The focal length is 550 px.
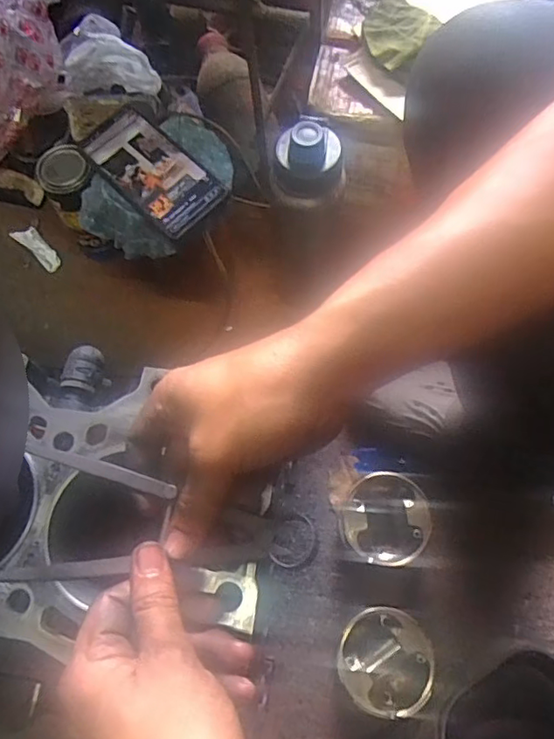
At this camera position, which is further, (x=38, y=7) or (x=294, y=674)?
(x=38, y=7)

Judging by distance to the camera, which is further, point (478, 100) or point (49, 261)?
point (49, 261)

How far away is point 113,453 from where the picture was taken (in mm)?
339

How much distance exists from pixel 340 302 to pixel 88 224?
0.435 meters

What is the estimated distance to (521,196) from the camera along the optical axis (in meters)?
0.263

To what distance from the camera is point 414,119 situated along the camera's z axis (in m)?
0.397

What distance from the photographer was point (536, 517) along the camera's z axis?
2.030 ft

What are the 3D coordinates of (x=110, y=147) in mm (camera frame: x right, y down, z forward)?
(-175, -233, 581)

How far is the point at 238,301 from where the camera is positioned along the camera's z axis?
28.99 inches

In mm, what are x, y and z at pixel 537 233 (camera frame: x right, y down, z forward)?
(124, -64, 263)

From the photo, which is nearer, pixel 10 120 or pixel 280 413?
pixel 280 413

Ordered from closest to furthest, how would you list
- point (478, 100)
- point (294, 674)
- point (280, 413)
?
point (280, 413), point (478, 100), point (294, 674)

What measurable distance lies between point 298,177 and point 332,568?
0.415 metres

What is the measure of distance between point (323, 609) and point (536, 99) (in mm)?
512

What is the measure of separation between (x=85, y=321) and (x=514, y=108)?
0.580 metres

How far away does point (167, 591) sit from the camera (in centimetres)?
26.1

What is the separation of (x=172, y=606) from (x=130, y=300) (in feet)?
1.863

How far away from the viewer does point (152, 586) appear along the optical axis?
0.857 feet

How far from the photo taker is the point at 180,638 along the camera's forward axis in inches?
9.43

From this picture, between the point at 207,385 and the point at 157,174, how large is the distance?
1.207ft

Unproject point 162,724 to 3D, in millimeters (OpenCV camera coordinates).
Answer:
(-44, 136, 211)

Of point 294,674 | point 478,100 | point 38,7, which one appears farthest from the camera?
point 38,7

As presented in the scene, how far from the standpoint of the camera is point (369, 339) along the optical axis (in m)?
0.265
